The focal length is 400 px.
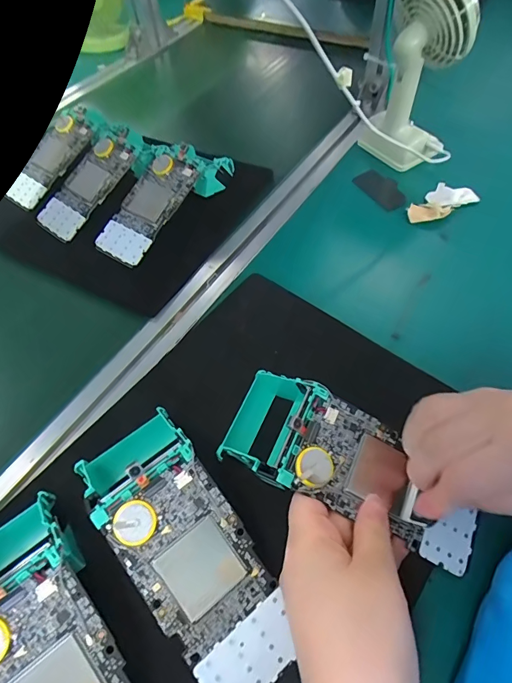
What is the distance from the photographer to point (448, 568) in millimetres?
249

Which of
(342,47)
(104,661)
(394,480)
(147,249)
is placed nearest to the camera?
(104,661)

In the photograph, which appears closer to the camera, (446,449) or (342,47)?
(446,449)

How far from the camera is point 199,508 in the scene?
0.802 feet

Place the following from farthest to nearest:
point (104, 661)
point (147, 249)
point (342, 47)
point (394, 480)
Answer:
point (342, 47) → point (147, 249) → point (394, 480) → point (104, 661)

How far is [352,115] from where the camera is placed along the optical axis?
0.551 m

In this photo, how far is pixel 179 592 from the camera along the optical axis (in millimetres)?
228

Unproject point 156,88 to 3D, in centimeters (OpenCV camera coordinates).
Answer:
(-18.5, -47.1, 73.9)

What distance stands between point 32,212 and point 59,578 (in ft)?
1.314

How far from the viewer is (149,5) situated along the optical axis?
0.640 m

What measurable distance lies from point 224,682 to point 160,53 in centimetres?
84.7

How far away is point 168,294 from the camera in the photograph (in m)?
0.397

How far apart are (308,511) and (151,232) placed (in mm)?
316

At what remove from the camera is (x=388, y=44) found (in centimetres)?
48.7

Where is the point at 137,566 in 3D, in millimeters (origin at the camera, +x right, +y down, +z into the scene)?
(-68, 130, 229)

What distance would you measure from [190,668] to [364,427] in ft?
0.563

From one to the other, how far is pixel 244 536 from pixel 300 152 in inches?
34.26

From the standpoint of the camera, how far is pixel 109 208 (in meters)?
0.440

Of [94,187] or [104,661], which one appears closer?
[104,661]

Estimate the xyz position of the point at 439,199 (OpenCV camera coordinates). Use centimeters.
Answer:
(20.5, -15.9, 44.3)

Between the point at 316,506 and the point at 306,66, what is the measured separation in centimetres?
77.2

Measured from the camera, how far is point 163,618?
0.224 m

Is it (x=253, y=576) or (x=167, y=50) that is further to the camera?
(x=167, y=50)
